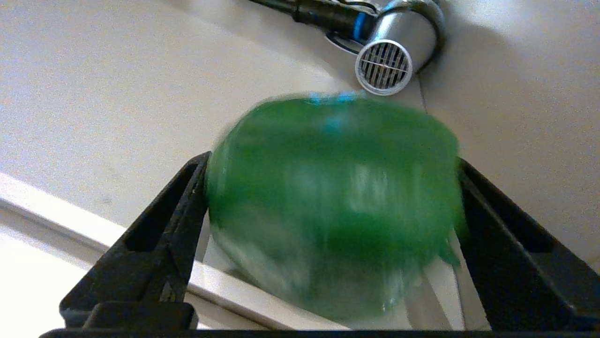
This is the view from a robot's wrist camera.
Input: What's the depth to the silver vented nozzle at column 384, row 71?
A: 14 centimetres B: 28 centimetres
Output: B
Input: Estimate the distance between the camera and the point at column 454, row 89.
A: 8 centimetres B: 58 centimetres C: 15 centimetres D: 29 centimetres
Output: D
Input: If you stretched a string from the silver vented nozzle at column 384, row 71 straight to the point at column 461, row 54, how long would it be?
A: 5 centimetres B: 9 centimetres C: 3 centimetres
Output: B
Input: distance camera the point at column 424, row 95
A: 50 centimetres B: 34 centimetres
Output: B
